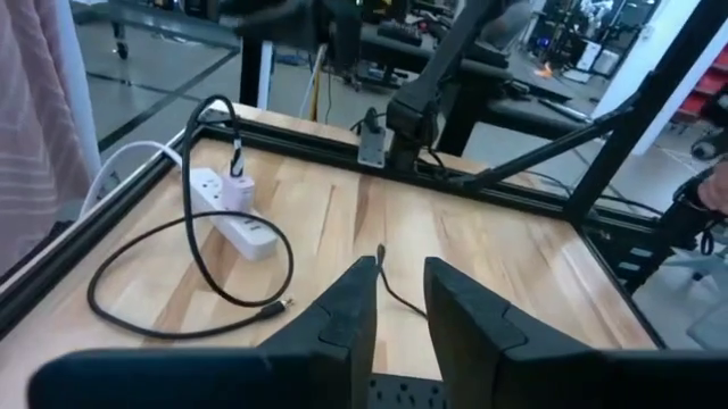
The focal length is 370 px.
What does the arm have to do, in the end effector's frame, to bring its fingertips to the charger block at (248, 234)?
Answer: left 15.4 centimetres, then down 12.5 centimetres, then forward 30.7 centimetres
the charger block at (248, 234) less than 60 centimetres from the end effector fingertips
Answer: yes
